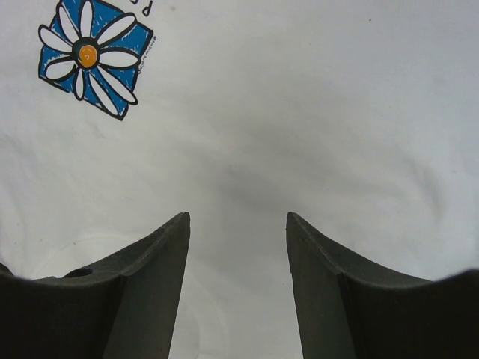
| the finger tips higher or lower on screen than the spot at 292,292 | Higher. |
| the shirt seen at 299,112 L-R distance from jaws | Right by 0.04 m. |
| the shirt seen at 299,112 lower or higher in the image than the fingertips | Higher. |
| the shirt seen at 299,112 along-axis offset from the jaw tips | 0.07 m. |
